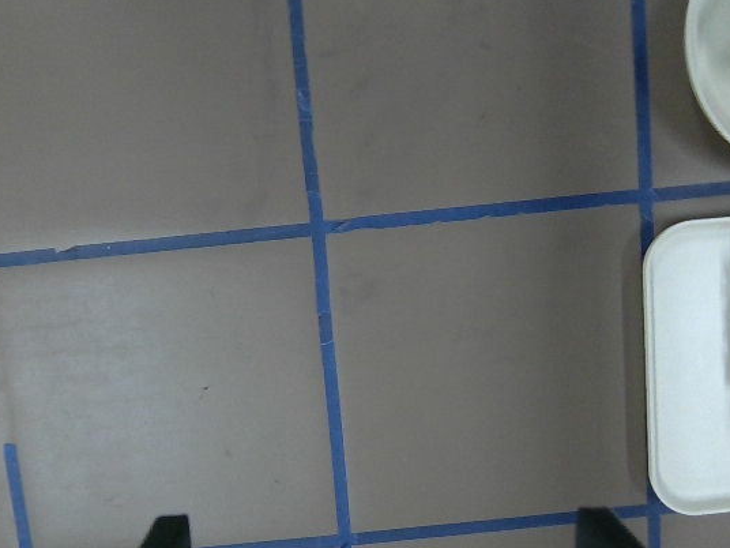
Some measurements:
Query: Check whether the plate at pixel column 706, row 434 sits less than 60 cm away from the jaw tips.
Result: yes
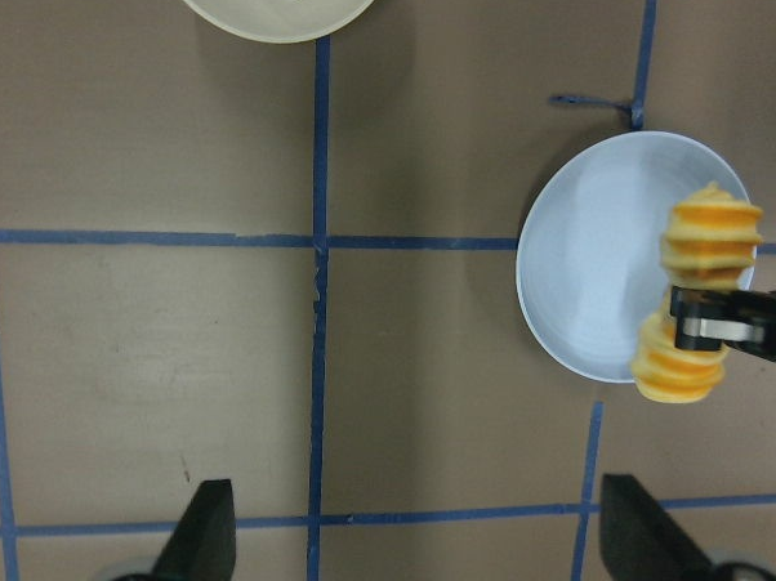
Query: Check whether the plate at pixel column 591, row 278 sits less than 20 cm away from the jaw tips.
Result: no
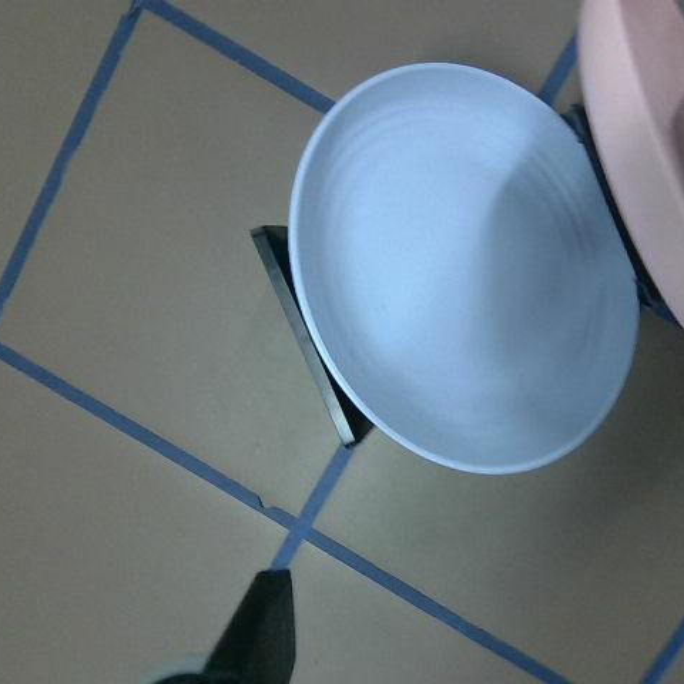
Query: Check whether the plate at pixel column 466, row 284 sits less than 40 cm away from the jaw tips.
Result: yes
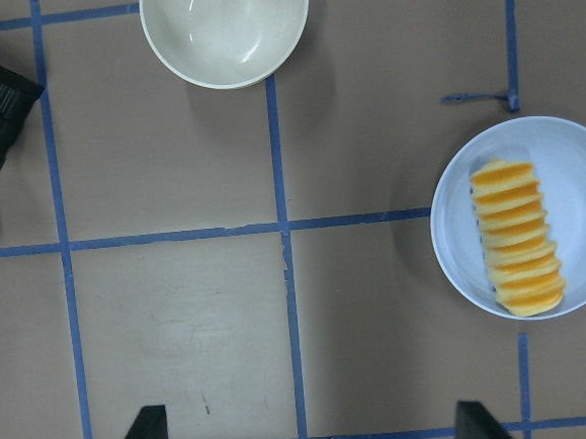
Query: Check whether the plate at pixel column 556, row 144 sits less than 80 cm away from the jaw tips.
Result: yes
